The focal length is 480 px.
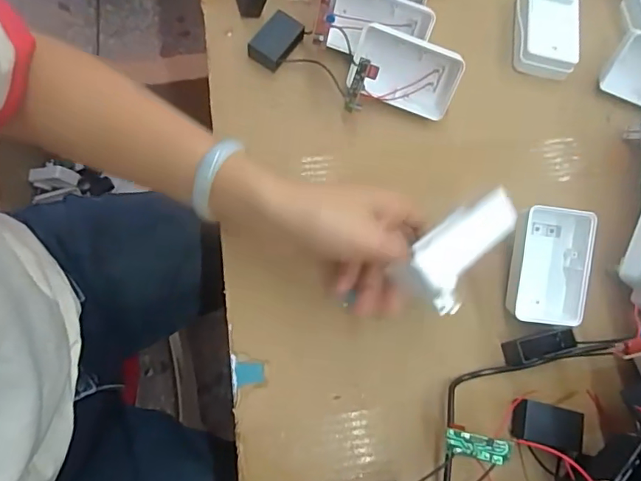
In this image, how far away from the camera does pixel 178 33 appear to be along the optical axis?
131.4 cm

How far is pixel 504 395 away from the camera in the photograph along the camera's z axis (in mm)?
365

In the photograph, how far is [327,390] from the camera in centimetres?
36.3

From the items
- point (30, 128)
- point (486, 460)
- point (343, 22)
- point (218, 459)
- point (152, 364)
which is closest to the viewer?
point (486, 460)

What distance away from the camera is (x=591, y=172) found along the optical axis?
1.416 feet

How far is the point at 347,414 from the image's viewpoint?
0.360 meters

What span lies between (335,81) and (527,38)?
186mm

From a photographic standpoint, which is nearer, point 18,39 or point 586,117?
point 18,39

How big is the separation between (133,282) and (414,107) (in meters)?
0.343

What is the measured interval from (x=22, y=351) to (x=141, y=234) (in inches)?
8.56

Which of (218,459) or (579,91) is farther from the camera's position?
(218,459)

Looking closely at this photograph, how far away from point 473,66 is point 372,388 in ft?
1.008

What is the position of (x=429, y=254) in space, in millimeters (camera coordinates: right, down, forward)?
(71, 9, 308)

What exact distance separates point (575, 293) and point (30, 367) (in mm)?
392

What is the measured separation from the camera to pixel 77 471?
18.80 inches

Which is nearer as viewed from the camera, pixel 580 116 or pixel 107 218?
pixel 580 116

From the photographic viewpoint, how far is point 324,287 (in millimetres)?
362

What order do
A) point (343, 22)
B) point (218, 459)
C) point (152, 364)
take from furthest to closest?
point (152, 364)
point (218, 459)
point (343, 22)

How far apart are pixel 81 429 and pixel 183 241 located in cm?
21.6

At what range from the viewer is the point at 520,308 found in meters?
0.368

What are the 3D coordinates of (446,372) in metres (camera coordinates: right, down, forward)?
(0.098, 0.102, 0.368)

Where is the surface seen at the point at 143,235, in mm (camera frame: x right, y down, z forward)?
(-183, -5, 513)

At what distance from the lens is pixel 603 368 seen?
1.263 ft
